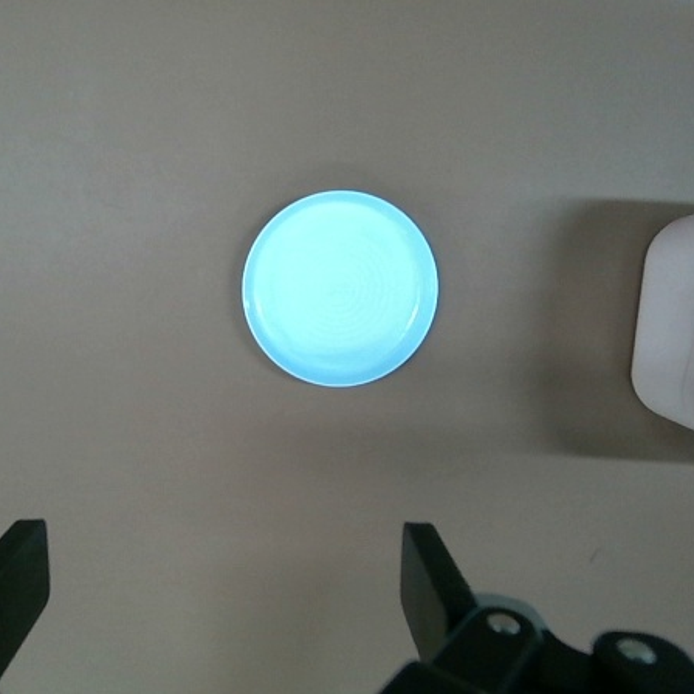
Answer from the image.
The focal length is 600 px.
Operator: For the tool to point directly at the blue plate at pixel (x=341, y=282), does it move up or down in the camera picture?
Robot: The gripper should go up.
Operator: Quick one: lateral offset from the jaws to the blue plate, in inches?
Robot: Best guess: 3.4 inches right.
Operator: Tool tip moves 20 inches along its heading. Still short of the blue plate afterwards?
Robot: no
